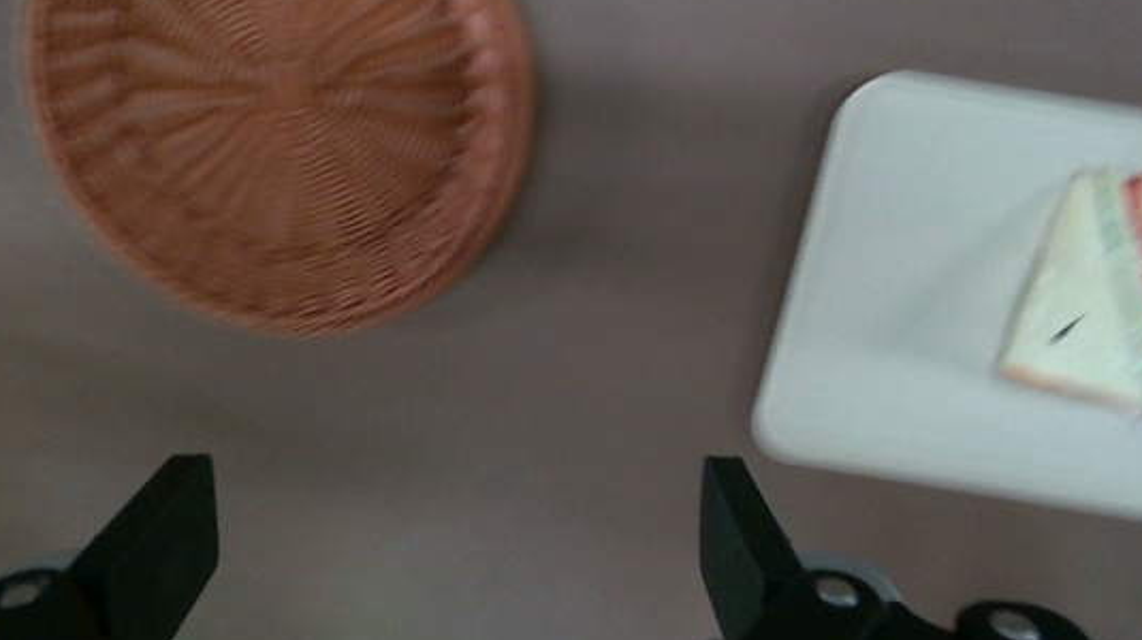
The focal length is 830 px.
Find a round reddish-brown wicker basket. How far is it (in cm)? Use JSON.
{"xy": [280, 86], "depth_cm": 50.8}
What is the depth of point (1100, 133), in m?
0.490
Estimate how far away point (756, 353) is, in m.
0.550
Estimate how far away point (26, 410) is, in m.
0.605
